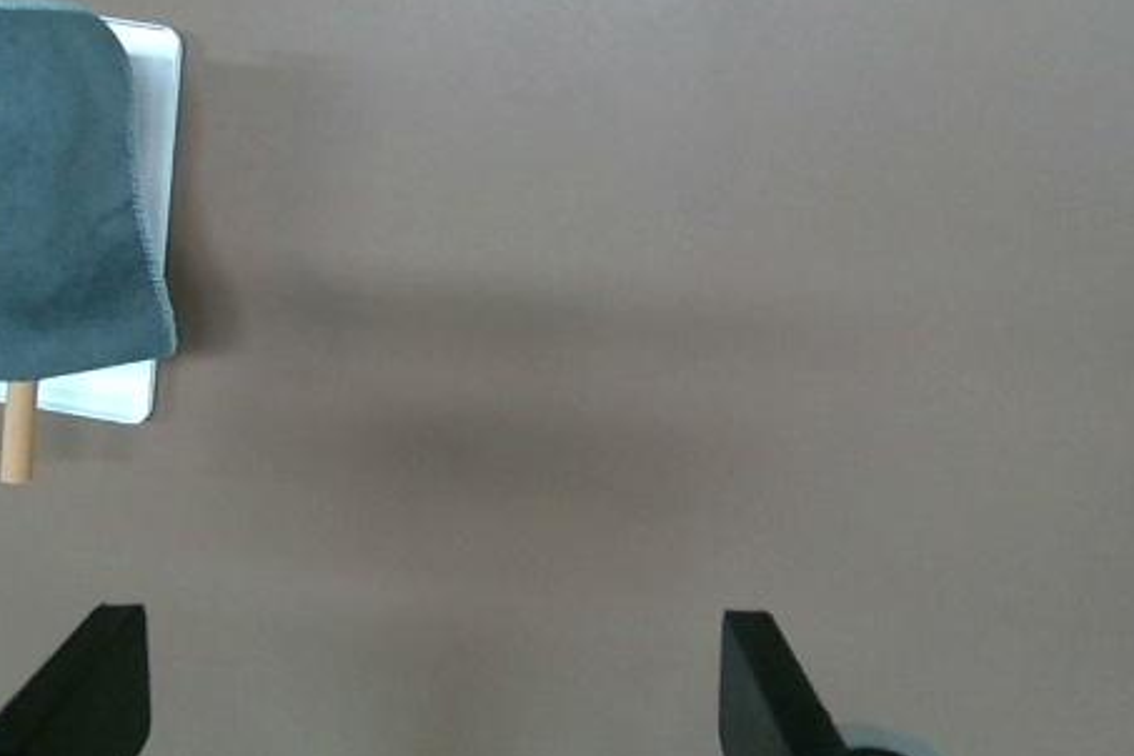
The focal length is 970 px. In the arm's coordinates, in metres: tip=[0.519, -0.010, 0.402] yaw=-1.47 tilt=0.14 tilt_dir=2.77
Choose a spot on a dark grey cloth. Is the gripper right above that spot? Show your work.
Dark grey cloth: pixel (23, 274)
Where the gripper would land: (529, 218)
Error right in the image ≈ -0.239 m
Error up in the image ≈ -0.006 m
Image right, in the arm's axes = (cos(yaw), sin(yaw)) = (cos(-1.47), sin(-1.47)) = (0.101, -0.995)
Image up, in the arm's axes = (-sin(yaw), cos(yaw)) = (0.995, 0.101)
Move = error right × image right + error up × image up = -0.239 × (0.101, -0.995) + (-0.006) × (0.995, 0.101) = (-0.030, 0.237) m
Goal = tip + move = (0.519, -0.010) + (-0.030, 0.237) = (0.489, 0.227) m
Length of the move = √((-0.030)² + 0.237²) = 0.239 m
Lined up (within 0.02 m)? 0.239 ≥ 0.02, so no
